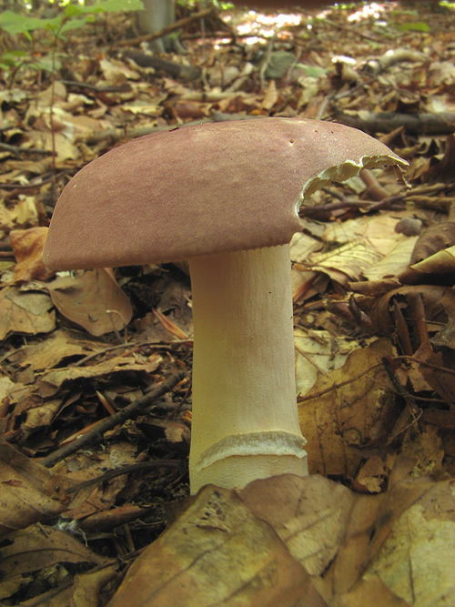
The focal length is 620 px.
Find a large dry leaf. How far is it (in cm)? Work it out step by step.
Pixel: (348, 410)
Edge pixels: (313, 472), (382, 339)
Apparent size = √((382 - 313)² + (472 - 339)²) = 150 px
Actual size ≈ 5.0 cm
Depth = focal length · actual size / apparent size = 620 · 5.0 / 150 = 20.7 cm
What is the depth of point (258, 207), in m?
0.141
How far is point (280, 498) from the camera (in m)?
0.166
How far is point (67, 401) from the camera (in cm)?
23.7
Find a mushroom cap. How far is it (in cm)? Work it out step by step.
Pixel: (202, 191)
Edge pixels: (49, 232), (379, 142)
Apparent size = √((379 - 49)² + (232 - 142)²) = 342 px
Actual size ≈ 8.3 cm
Depth = focal length · actual size / apparent size = 620 · 8.3 / 342 = 15.0 cm
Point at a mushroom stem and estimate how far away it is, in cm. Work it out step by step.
Pixel: (244, 370)
Edge pixels: (244, 252), (244, 485)
Apparent size = 485 - 252 = 233 px
Actual size ≈ 7.1 cm
Depth = focal length · actual size / apparent size = 620 · 7.1 / 233 = 18.9 cm
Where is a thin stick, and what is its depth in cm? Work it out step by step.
Pixel: (113, 420)
Edge pixels: (42, 464), (184, 375)
Apparent size = √((184 - 42)² + (464 - 375)²) = 168 px
Actual size ≈ 6.1 cm
Depth = focal length · actual size / apparent size = 620 · 6.1 / 168 = 22.5 cm
